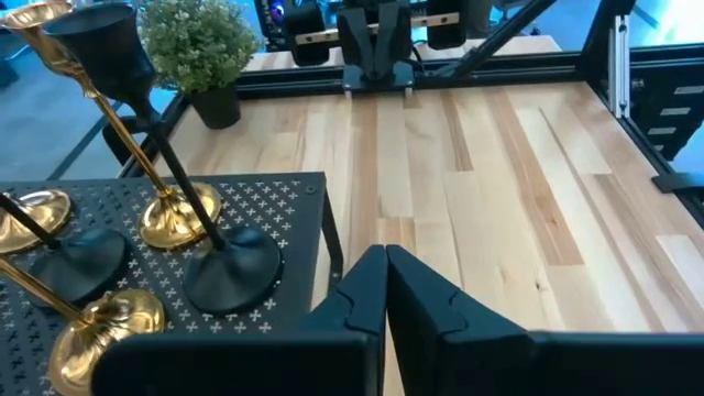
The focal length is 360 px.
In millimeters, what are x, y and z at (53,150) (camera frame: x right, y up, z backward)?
(-1938, 334, -2264)

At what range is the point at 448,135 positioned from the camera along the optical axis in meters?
0.571

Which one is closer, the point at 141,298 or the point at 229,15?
the point at 141,298

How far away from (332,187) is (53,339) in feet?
1.129

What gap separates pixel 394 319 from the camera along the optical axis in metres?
0.089

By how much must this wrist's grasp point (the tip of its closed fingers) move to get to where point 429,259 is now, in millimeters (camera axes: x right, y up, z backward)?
(77, -48, -309)

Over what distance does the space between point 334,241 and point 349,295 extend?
326mm

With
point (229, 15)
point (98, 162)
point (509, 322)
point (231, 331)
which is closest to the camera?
point (509, 322)

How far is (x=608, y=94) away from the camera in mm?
587

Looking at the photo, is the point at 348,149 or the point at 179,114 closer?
the point at 348,149

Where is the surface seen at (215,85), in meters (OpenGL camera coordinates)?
(-0.218, 0.182, -0.553)

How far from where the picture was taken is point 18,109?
2.680 meters

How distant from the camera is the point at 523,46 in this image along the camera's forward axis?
71.7 centimetres

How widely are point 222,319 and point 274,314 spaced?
0.035 meters

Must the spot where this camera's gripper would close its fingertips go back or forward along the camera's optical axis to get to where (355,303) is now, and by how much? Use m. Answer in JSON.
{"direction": "back", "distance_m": 0.040}

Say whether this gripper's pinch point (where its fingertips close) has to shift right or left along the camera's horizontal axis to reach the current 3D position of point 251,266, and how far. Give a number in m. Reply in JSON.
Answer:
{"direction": "left", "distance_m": 0.080}

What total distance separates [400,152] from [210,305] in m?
0.388

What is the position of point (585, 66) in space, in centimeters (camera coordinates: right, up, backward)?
(40.9, 24.1, -62.6)

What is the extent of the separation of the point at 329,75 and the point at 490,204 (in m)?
0.417

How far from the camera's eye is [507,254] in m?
0.414

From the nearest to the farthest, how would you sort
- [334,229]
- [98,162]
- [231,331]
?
[231,331] < [334,229] < [98,162]

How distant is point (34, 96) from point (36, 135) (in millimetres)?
677

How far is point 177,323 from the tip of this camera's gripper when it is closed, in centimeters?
19.4

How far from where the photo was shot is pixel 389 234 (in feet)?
1.470

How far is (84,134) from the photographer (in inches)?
92.78

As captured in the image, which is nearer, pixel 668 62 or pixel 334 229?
pixel 334 229

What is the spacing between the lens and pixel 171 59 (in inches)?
19.38
